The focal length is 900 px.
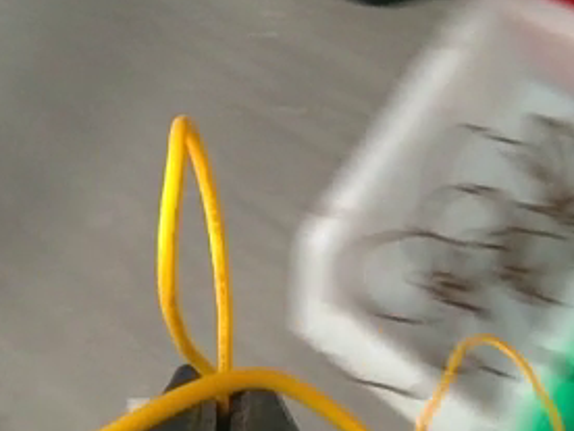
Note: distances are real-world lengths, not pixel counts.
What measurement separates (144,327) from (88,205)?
93 mm

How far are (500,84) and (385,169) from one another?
80mm

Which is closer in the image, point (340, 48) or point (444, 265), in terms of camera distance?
point (444, 265)

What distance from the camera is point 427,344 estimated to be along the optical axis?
17.33 inches

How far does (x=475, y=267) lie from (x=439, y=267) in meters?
0.018

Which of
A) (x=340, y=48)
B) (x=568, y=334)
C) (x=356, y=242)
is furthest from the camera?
(x=340, y=48)

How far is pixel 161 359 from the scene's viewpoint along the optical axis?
19.91 inches

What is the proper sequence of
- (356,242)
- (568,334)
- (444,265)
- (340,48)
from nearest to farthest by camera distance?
(568,334)
(356,242)
(444,265)
(340,48)

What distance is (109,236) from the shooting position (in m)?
0.546

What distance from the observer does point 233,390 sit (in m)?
0.128

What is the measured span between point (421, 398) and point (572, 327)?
0.273 ft

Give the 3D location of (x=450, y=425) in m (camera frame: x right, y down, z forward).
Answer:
(0.070, 0.092, 0.389)

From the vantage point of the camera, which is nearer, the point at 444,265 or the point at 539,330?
the point at 539,330

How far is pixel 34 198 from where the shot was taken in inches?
22.84

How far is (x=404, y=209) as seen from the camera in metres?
0.433

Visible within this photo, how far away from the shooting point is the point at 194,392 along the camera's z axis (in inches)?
4.93

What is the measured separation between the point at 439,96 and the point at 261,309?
0.157m

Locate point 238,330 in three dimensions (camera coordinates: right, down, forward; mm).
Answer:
(-27, 63, 490)

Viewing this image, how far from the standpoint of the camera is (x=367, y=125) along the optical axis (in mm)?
492

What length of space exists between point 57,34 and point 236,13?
0.455 feet

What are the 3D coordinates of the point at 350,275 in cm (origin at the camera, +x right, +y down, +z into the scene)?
(2.9, 2.9, 42.7)

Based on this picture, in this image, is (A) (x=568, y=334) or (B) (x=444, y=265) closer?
(A) (x=568, y=334)

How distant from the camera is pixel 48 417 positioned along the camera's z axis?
0.527 m
